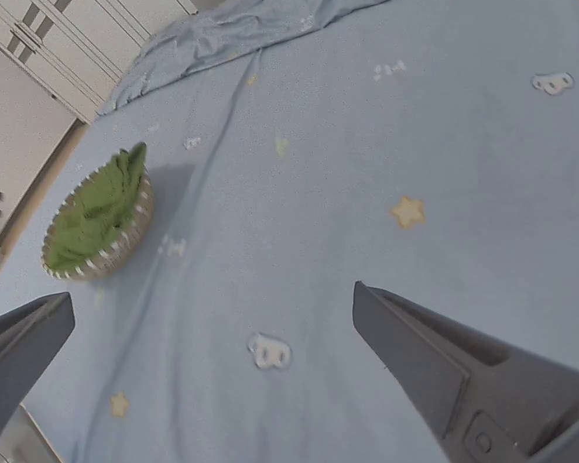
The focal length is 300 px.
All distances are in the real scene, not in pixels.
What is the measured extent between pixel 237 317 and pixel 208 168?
0.274m

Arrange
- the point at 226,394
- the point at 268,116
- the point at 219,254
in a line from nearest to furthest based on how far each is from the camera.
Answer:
the point at 226,394
the point at 219,254
the point at 268,116

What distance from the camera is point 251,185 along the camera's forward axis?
1.473ft

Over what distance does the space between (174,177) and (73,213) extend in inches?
9.62

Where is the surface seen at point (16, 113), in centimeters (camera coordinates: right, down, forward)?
(-281.0, -109.0, 215.5)

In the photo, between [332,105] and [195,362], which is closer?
[195,362]

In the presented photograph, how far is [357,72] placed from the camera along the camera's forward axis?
0.453 meters

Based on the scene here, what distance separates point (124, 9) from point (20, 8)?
2.711ft

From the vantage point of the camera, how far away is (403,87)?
39.8 centimetres

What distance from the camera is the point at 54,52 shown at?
133.7cm

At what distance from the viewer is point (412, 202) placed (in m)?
0.328

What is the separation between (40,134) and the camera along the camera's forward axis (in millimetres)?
2445

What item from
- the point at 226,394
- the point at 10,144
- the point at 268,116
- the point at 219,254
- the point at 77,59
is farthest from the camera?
the point at 10,144

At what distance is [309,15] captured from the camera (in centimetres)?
56.5

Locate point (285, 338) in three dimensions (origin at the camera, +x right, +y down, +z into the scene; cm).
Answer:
(-0.1, 11.1, 32.5)

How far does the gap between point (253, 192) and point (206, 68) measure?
52.3 cm

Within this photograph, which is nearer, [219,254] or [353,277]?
[353,277]

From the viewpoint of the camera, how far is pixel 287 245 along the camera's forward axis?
376 millimetres

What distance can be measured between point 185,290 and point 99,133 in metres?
0.897

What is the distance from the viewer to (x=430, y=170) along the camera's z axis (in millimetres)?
332

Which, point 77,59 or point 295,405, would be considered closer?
point 295,405

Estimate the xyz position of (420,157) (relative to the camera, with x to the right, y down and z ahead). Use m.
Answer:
(0.154, -0.078, 0.346)

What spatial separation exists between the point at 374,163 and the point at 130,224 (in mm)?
369
